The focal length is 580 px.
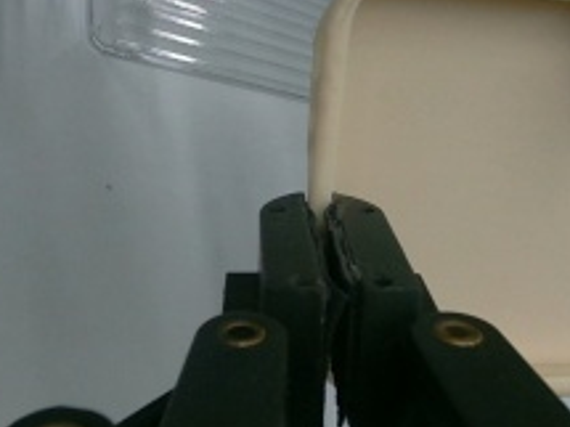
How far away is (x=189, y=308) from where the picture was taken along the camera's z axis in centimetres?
20.7

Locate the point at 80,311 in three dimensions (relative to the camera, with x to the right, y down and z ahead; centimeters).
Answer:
(-6.6, 3.2, 18.5)

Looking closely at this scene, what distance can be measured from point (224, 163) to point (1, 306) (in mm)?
105

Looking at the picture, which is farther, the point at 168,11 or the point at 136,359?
the point at 168,11

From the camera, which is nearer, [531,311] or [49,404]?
[531,311]

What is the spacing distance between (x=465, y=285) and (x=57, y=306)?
0.124 metres

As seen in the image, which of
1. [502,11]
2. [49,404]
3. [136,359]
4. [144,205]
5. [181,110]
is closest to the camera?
[502,11]

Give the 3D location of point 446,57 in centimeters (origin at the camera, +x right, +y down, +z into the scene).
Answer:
(3.2, -3.1, 11.5)

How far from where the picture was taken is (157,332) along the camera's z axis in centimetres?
19.7

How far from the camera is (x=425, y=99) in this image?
117 mm

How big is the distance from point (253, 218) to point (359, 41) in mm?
136

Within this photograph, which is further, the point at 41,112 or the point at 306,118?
the point at 306,118

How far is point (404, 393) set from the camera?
0.243 feet

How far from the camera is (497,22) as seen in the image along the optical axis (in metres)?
0.115

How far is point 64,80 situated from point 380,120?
144mm

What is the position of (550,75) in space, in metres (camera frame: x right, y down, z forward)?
(0.054, -0.028, 0.119)

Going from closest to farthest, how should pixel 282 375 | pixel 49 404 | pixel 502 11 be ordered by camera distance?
1. pixel 282 375
2. pixel 502 11
3. pixel 49 404

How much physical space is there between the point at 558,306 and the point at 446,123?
52 millimetres

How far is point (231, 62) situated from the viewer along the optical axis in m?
0.268

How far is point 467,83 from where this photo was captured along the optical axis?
0.117 m

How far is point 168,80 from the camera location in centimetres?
24.3

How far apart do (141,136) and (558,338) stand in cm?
16.0

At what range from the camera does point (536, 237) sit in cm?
12.9
